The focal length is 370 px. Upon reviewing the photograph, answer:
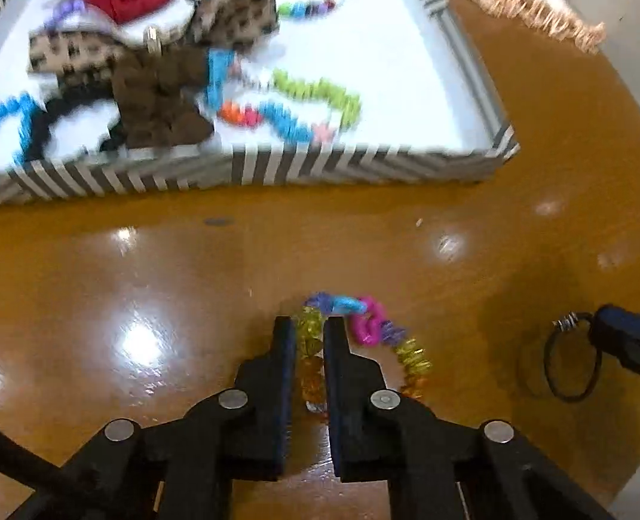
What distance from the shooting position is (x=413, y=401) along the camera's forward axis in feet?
0.26

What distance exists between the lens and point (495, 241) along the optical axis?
0.20 metres

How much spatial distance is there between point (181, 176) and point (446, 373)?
154 mm

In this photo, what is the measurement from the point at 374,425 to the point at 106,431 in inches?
2.35

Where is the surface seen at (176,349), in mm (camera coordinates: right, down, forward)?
(-61, 39, 145)

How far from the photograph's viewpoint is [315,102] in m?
0.19

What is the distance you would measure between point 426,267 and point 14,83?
272mm

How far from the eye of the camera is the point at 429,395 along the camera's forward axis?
16.3cm

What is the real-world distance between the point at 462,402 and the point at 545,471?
119 mm

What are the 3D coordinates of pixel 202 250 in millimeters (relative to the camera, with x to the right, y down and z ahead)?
(-52, -4, 159)

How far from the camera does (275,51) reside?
19.5 centimetres

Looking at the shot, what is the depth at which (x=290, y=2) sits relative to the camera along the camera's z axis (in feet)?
0.69

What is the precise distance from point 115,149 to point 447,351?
191 mm

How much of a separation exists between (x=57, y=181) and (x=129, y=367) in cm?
8.7

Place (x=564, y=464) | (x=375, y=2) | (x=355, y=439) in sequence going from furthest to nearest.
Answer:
(x=375, y=2) > (x=564, y=464) > (x=355, y=439)

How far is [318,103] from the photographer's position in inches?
7.54

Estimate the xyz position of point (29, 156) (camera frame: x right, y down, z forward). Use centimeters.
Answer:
(-14.6, -4.9, 13.7)

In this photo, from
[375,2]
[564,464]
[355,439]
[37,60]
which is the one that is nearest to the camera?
[355,439]

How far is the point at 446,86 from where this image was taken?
0.22 meters

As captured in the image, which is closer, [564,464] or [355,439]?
[355,439]

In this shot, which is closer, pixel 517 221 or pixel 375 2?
pixel 517 221

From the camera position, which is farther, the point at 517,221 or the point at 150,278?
the point at 517,221

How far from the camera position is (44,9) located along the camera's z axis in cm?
16.6
